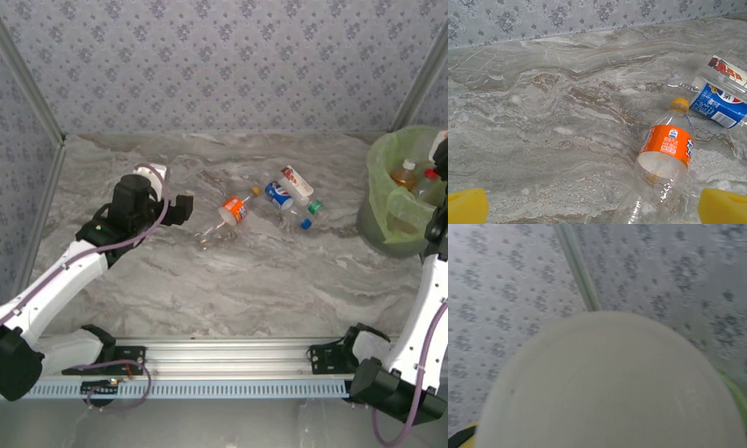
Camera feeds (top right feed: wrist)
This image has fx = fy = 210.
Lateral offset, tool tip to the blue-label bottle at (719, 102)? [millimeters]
Right 213 millimeters
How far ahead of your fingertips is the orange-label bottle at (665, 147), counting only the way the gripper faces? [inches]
6.8 inches
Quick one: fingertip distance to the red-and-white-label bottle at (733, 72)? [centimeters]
40.6 centimeters
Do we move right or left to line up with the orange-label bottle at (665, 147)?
Right
